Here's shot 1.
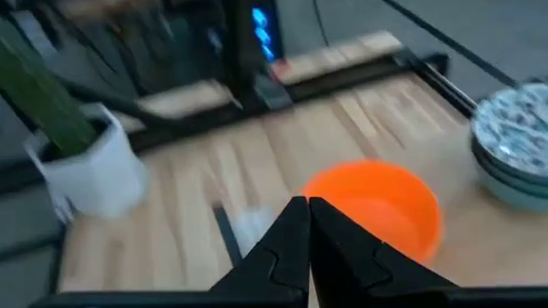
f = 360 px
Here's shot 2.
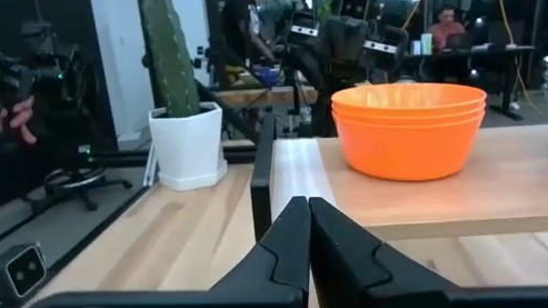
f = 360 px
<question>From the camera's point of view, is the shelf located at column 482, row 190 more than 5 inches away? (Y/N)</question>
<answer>Y.</answer>
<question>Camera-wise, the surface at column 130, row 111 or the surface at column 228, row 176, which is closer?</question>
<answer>The surface at column 228, row 176.</answer>
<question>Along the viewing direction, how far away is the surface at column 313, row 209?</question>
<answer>4 inches.</answer>
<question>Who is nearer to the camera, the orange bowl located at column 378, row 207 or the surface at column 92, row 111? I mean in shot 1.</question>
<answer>The orange bowl located at column 378, row 207.</answer>
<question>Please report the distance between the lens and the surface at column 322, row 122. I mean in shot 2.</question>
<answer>29 inches.</answer>
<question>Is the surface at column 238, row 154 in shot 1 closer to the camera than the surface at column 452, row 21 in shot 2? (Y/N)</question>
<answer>Y.</answer>
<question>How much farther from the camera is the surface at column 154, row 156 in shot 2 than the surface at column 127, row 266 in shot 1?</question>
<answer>8 inches.</answer>
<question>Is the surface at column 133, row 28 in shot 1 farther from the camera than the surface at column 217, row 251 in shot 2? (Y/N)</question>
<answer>Y.</answer>
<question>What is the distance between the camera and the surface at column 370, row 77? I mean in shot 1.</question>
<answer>31 inches.</answer>
